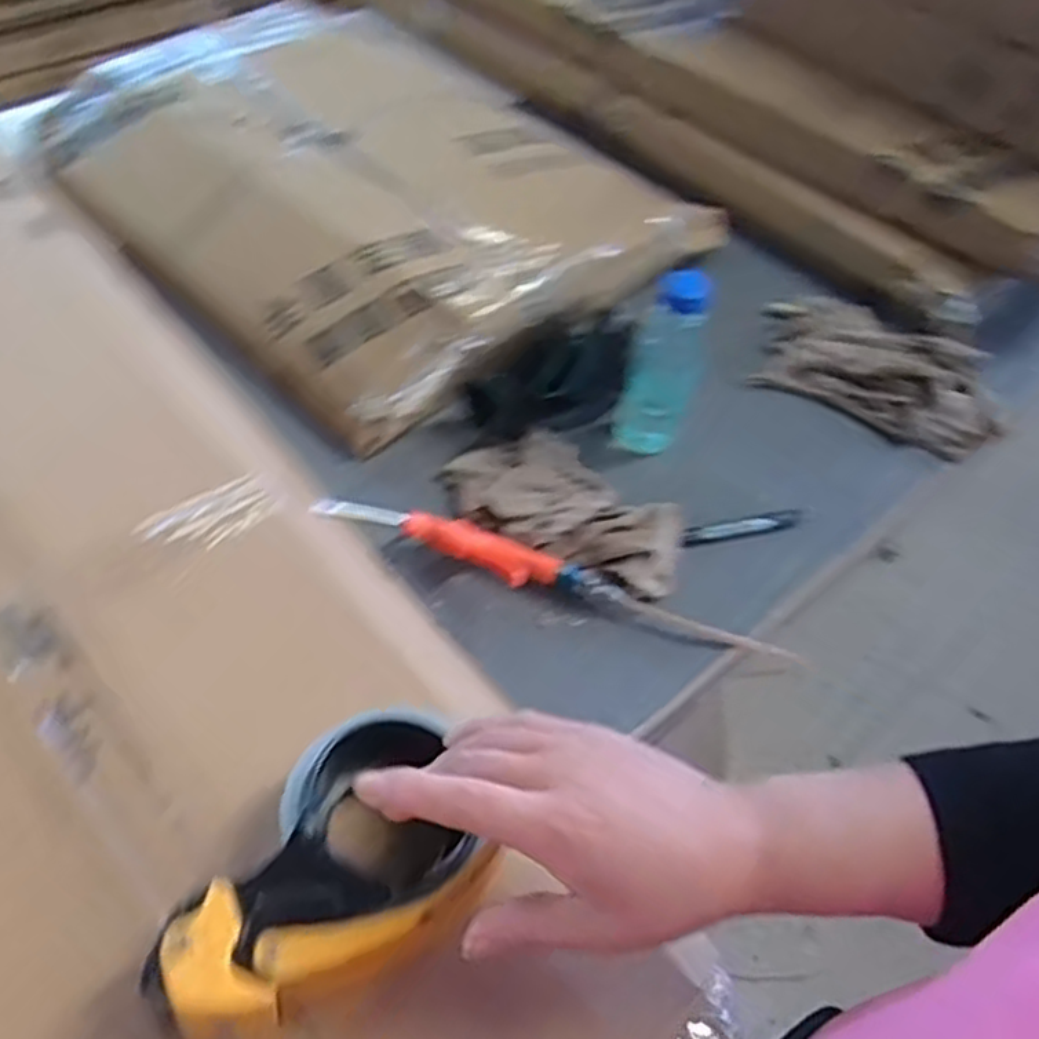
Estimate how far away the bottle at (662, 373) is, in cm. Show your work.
Edges: (693, 268), (640, 455)
True span: about 19.1 cm
Span in the image = sqrt((693 - 640)^2 + (455 - 268)^2) = 194 px
Focal length: about 910 px
Depth = focal length * true span / span in the image = 910 * 19.1 / 194 = 89.6 cm
